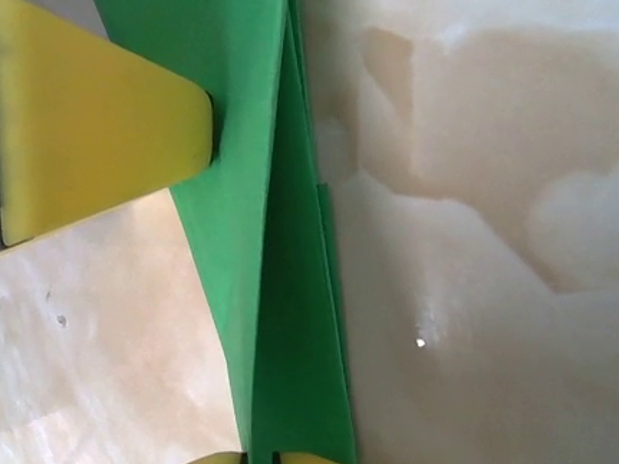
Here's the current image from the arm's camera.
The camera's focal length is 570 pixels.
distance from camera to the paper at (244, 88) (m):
0.097
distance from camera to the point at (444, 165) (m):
0.082
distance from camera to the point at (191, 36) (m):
0.109
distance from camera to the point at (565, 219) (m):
0.073
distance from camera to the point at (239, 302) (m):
0.104
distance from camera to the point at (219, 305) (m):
0.112
